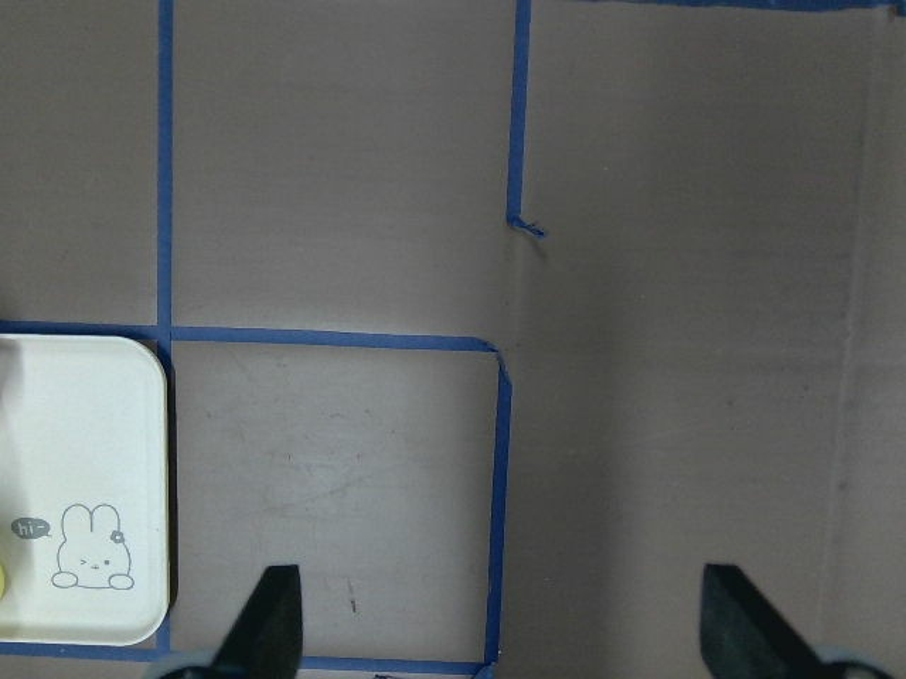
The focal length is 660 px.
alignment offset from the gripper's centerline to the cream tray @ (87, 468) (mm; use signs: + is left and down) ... (278, 67)
